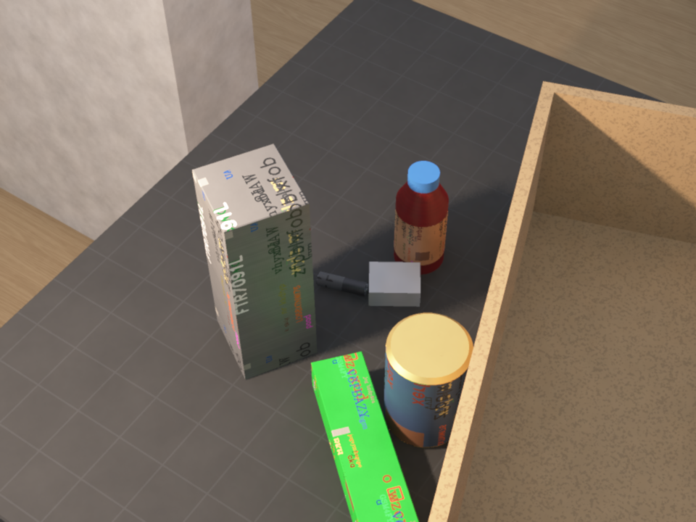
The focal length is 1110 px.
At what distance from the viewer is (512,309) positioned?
3.563ft

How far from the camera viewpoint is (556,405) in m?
1.016

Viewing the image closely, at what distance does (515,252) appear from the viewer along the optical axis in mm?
952

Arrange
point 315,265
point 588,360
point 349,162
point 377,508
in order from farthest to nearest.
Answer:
point 349,162
point 315,265
point 588,360
point 377,508

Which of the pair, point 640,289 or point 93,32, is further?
point 93,32

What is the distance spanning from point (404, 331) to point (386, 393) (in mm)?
66

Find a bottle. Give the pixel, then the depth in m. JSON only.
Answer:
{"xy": [421, 218], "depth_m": 1.054}

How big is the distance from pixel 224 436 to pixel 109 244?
0.266m

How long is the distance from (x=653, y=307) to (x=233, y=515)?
1.495 ft

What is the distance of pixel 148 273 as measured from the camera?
112.3 centimetres

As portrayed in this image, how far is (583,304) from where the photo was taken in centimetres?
109.0

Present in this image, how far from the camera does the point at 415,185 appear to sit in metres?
1.038

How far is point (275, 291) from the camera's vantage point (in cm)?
96.1

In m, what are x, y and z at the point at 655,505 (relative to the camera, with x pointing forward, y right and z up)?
(0.951, 0.265, -0.210)

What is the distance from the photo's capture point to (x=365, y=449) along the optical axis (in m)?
0.948

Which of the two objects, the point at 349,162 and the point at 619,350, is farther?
the point at 349,162

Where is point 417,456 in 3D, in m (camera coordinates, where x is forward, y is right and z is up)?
(0.987, 0.062, -0.174)

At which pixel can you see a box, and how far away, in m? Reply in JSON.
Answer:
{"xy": [259, 258], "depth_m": 0.919}

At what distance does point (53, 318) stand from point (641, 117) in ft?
1.965
